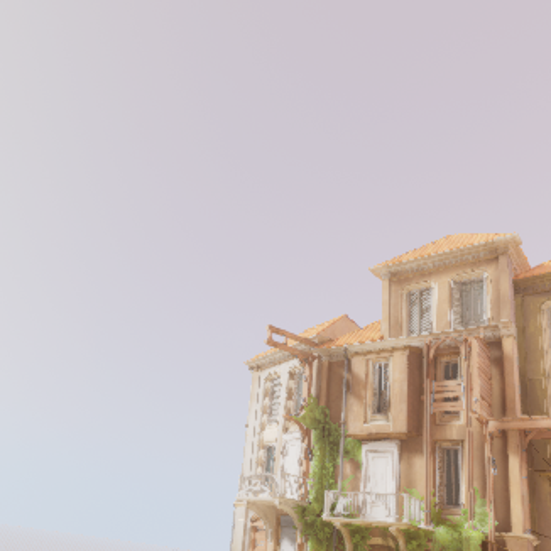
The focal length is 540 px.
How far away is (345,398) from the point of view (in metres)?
26.1

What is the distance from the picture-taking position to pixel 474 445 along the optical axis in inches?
878

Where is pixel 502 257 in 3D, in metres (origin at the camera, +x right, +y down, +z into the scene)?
(9.49, -0.39, 25.32)

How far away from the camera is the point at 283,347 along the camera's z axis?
88.1 ft

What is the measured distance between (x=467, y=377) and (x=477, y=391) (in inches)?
77.8

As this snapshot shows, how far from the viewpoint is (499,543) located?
20086mm

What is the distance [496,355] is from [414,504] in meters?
7.02

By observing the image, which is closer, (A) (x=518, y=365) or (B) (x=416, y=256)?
(A) (x=518, y=365)

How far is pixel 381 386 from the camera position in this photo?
2558 centimetres

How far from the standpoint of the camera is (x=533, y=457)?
22.6 m

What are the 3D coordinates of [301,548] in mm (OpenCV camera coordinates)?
(1190, 12531, 23321)

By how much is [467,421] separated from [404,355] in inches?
157

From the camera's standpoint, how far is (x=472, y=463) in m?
21.8

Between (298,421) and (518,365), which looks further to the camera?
(298,421)

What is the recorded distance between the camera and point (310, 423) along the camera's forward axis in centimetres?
2579

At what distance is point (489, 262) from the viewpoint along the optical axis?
25.7 meters

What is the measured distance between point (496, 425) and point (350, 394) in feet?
21.1

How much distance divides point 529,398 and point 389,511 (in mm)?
7793

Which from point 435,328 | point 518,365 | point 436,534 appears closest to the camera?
point 436,534

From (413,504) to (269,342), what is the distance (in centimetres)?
967

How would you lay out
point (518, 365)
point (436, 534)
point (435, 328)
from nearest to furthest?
point (436, 534) → point (518, 365) → point (435, 328)

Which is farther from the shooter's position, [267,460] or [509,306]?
[267,460]

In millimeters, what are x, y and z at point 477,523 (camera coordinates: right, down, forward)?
(7599, 9600, 20640)
